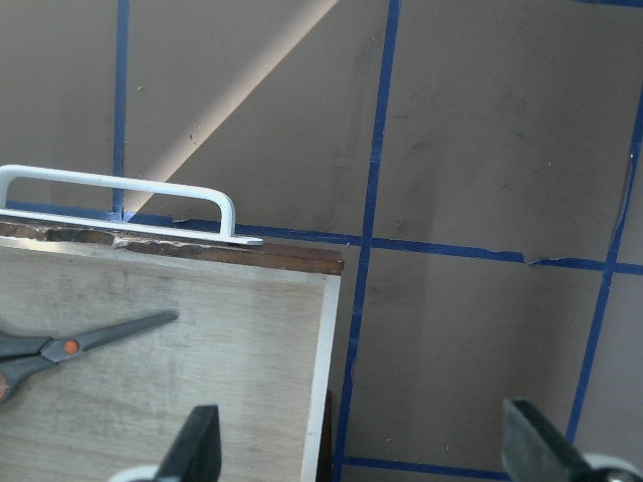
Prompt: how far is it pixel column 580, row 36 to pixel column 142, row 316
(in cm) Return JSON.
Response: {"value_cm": 43.8}

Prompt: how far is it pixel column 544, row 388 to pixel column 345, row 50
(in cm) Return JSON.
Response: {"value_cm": 38.3}

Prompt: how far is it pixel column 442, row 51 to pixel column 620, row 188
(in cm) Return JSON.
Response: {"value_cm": 20.9}

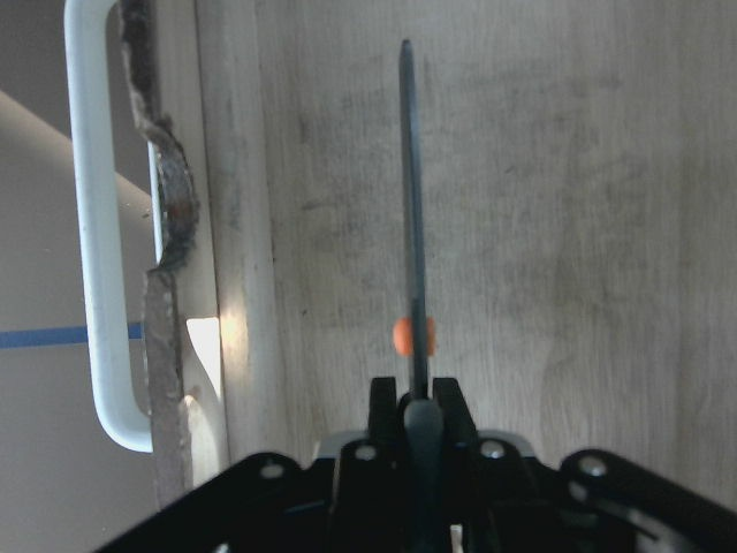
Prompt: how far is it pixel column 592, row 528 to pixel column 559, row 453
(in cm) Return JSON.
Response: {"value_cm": 11.3}

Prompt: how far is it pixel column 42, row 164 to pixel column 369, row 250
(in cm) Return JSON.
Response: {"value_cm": 22.7}

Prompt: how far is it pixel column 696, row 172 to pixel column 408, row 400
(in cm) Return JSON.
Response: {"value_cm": 14.6}

